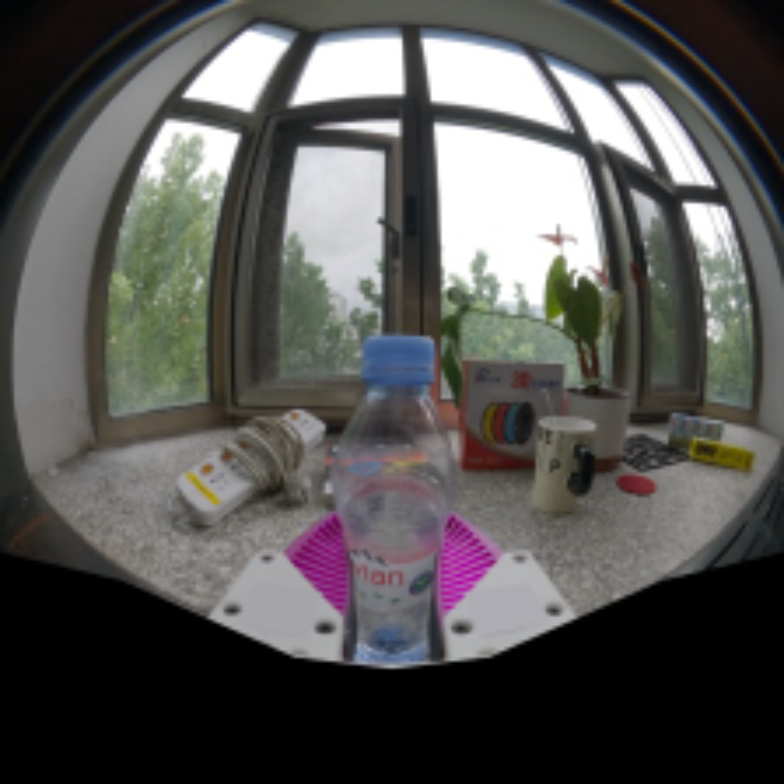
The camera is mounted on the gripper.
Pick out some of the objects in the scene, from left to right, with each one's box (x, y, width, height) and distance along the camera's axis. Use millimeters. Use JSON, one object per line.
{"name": "white power strip", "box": [175, 410, 151, 115], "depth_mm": 365}
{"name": "potted plant", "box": [441, 228, 189, 241], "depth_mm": 484}
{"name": "red cardboard box", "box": [458, 360, 106, 109], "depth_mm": 549}
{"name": "white mug", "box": [532, 416, 63, 98], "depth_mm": 354}
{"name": "red round coaster", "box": [616, 476, 42, 21], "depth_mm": 400}

